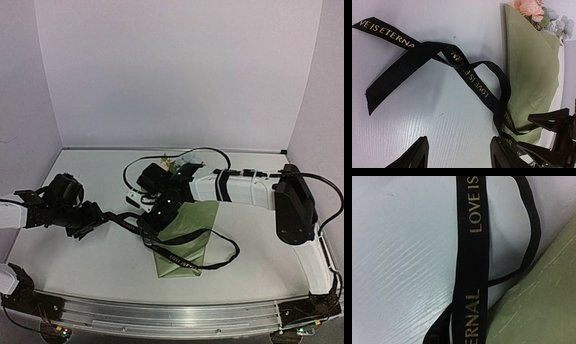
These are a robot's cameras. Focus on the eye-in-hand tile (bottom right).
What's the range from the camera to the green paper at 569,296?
approx. 11.5 centimetres
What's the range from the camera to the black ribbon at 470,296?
approx. 13.1 centimetres
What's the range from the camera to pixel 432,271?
approx. 15.5 centimetres
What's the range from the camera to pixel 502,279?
approx. 14.8 centimetres
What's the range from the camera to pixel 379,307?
approx. 16.2 centimetres
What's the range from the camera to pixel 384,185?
approx. 15.9 centimetres
